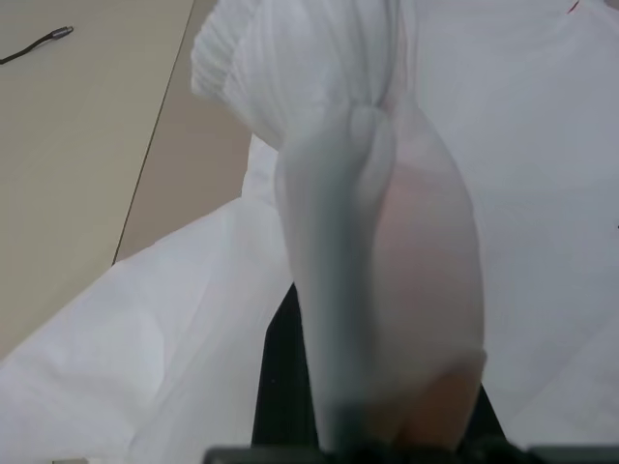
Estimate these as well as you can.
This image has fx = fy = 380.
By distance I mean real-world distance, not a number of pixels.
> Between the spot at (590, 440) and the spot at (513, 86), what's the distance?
About 21.4 centimeters
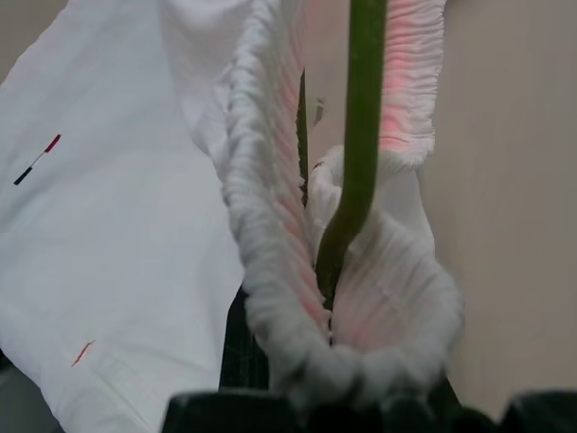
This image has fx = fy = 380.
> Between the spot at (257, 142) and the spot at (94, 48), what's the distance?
About 41.8 centimeters
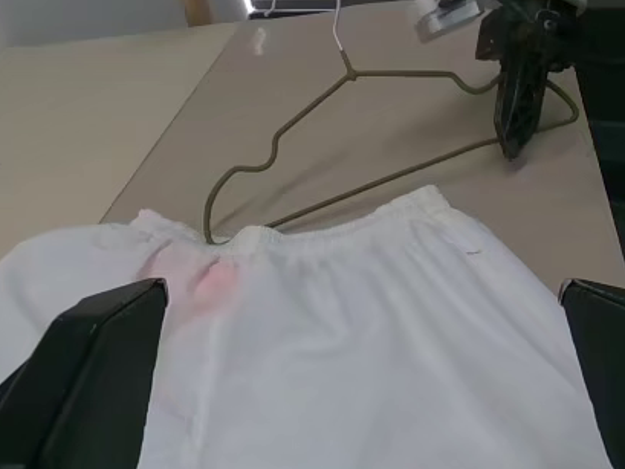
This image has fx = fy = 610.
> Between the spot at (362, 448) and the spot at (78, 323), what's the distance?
About 25.6 centimeters
